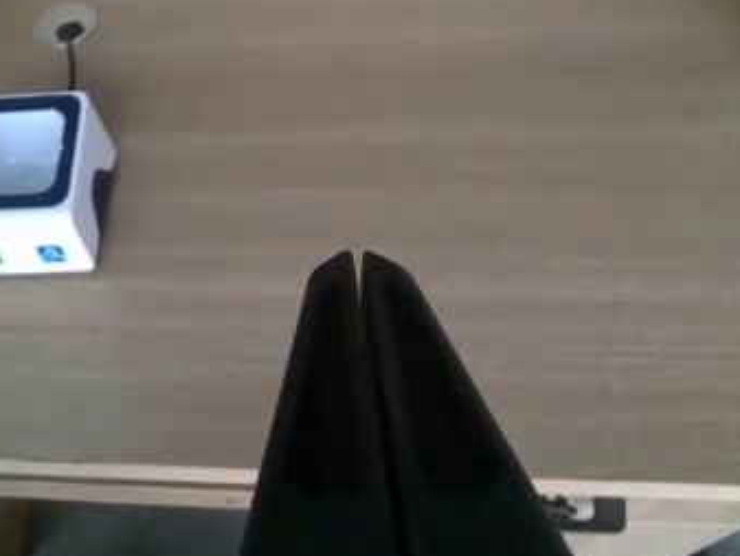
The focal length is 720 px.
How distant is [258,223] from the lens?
1.652 feet

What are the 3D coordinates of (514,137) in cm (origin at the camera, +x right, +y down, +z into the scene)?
(10.6, -10.4, 55.3)

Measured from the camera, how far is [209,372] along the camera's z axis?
44.3cm

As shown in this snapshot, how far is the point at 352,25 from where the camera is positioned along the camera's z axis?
611 millimetres

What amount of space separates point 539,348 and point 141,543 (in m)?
0.798

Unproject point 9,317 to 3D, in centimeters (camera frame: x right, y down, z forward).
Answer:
(-24.1, 2.6, 45.7)

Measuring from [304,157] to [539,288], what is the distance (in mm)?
193

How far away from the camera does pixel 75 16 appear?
0.611m

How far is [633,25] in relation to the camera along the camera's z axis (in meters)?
0.618

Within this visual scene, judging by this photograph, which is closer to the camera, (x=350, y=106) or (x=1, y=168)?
(x=1, y=168)

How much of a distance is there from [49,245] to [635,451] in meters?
0.388

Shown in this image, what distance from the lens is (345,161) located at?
53.4 centimetres

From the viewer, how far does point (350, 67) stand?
1.923ft

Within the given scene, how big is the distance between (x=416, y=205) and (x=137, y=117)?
23.0 centimetres

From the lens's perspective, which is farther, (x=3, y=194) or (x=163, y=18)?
(x=163, y=18)

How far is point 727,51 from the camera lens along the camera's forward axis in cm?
60.8

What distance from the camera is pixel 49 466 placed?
413 millimetres

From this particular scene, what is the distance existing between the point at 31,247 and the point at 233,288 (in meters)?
0.138

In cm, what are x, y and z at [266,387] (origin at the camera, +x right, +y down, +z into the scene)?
(-6.5, 6.8, 44.0)

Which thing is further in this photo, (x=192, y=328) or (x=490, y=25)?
(x=490, y=25)
